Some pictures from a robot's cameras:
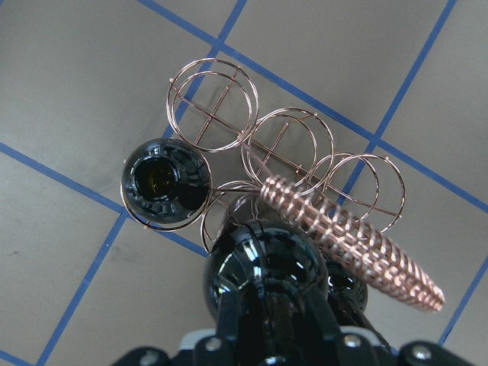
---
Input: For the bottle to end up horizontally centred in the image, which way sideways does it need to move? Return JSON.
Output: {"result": "right"}
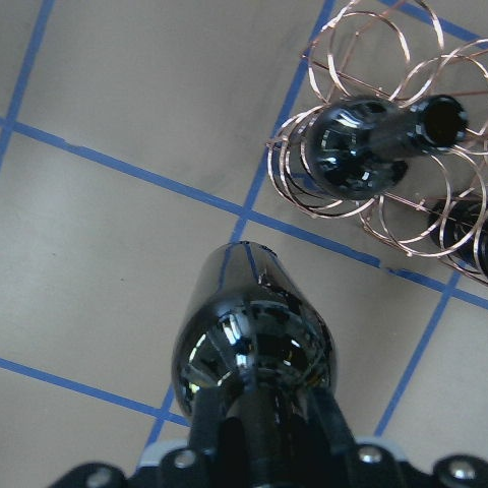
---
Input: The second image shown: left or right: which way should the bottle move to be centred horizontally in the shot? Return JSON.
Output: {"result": "left"}
